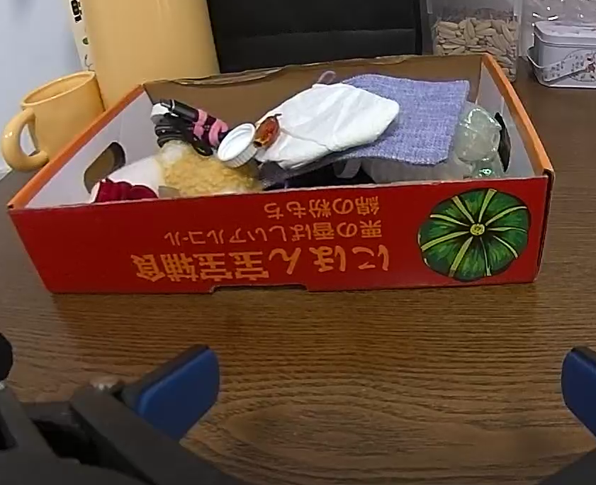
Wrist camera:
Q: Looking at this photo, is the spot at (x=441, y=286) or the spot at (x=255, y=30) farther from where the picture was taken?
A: The spot at (x=255, y=30)
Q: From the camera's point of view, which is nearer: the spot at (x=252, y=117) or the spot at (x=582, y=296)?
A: The spot at (x=582, y=296)
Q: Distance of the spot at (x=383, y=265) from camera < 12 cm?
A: No
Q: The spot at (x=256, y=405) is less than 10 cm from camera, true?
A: No
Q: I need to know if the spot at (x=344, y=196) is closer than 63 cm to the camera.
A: Yes
